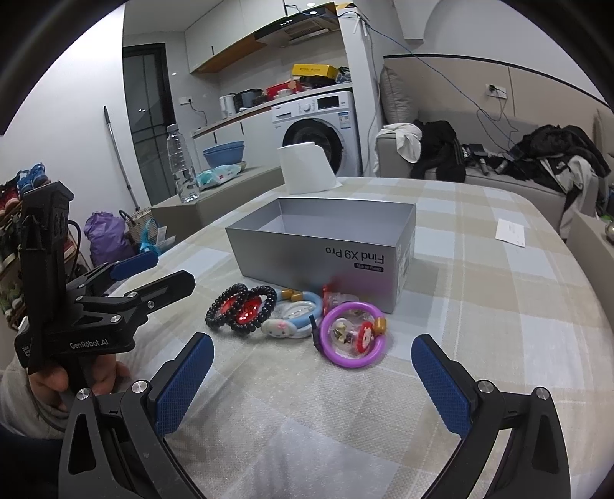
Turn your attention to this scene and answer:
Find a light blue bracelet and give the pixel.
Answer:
[296,315]

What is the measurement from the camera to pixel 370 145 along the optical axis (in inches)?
50.82

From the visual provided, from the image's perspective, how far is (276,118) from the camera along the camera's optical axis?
1418mm

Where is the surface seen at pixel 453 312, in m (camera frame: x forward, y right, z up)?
(0.175, 0.119, -0.039)

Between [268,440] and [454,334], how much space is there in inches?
6.02

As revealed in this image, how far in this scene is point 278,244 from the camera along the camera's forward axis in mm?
213

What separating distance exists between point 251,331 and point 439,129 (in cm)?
144.5

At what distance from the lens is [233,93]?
1.77 m

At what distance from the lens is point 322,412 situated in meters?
0.13

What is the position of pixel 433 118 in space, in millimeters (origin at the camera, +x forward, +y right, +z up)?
(1285, 846, 1052)

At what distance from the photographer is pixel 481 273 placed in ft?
0.68

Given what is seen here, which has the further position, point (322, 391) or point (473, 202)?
point (473, 202)

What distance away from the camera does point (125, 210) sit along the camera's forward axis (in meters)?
1.13

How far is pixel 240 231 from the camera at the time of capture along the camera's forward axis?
0.759 feet

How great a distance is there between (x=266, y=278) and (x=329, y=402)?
6.04 inches

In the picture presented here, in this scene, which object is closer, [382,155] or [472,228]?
[472,228]

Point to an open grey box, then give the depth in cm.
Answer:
(330, 246), 18.4 cm

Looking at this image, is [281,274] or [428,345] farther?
[281,274]

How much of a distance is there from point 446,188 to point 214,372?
0.55 meters
